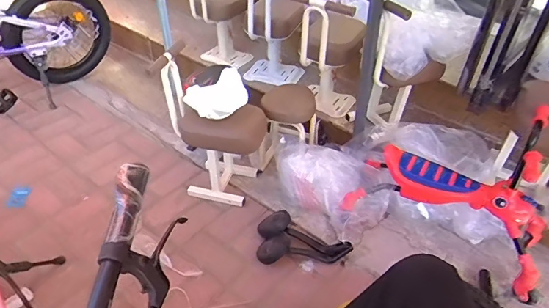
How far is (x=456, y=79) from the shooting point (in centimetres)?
152.3

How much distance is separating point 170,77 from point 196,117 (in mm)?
144

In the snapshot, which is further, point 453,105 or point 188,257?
point 453,105

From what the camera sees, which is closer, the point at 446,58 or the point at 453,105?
the point at 446,58

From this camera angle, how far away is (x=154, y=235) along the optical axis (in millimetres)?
1247

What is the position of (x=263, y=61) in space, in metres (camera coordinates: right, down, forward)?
(-0.047, -0.408, 1.810)

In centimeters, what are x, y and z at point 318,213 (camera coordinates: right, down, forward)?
(14.5, 19.3, 133.6)

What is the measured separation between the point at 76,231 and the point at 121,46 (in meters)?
1.213

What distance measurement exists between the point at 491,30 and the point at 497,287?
3.842ft

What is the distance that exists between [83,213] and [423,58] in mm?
1181

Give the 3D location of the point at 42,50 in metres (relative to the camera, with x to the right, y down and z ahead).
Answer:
(-0.974, -0.433, 1.714)

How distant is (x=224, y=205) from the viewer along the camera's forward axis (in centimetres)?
137.1

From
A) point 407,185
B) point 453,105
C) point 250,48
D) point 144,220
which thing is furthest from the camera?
point 250,48

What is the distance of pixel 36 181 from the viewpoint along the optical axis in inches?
55.69

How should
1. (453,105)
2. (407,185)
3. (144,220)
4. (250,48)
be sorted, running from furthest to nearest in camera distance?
(250,48), (453,105), (144,220), (407,185)

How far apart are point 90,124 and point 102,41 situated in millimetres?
497

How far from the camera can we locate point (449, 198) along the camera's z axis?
1158mm

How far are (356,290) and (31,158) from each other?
1.231 metres

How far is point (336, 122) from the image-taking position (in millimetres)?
1567

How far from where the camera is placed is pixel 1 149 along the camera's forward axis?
4.994 feet

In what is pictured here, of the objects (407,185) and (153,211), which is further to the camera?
(153,211)

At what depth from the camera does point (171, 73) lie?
1.216 meters

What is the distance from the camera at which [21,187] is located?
4.534 feet
